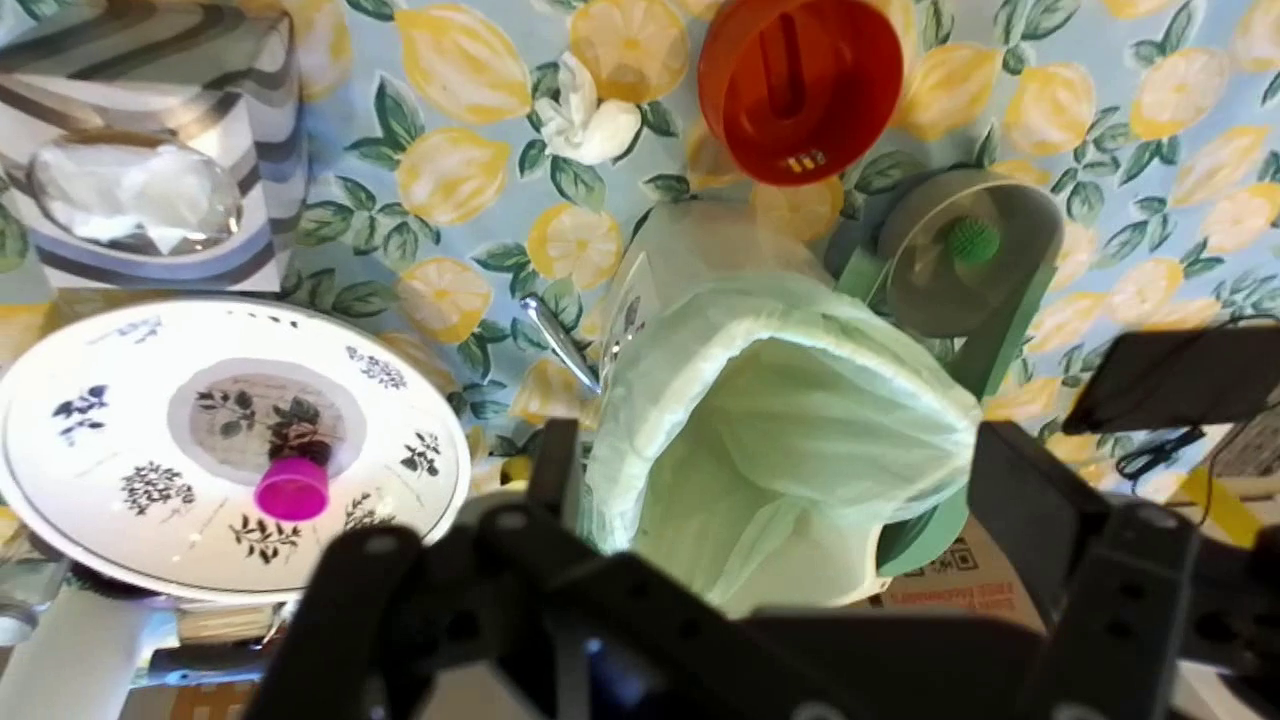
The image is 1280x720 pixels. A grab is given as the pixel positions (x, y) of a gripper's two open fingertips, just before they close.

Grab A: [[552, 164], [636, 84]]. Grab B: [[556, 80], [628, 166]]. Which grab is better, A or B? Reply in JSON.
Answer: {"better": "A", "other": "blocked"}

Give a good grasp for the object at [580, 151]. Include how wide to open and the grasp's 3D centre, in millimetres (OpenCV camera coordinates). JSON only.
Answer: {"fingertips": [[555, 172], [627, 68]], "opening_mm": 86, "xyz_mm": [-36, -162, 498]}

